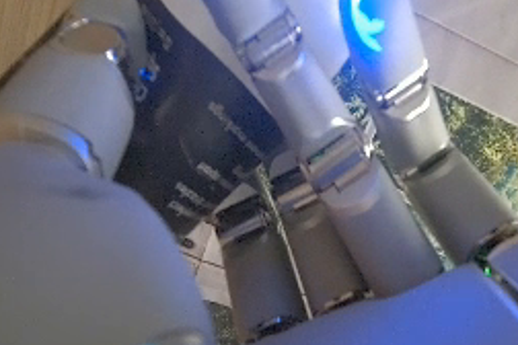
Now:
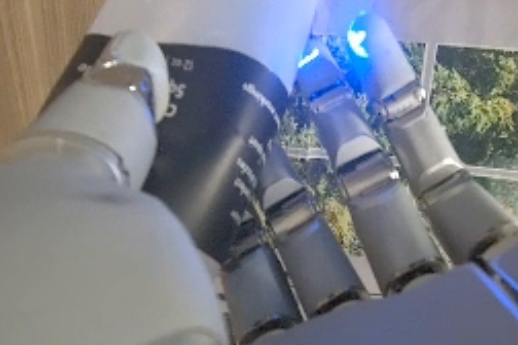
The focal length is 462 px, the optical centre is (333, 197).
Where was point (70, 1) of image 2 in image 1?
out of view
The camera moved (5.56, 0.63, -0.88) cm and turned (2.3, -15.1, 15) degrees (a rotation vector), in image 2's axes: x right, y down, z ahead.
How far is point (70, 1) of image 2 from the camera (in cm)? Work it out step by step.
In image 1: out of view, so can't triangulate
Depth ≈ 34.0 cm
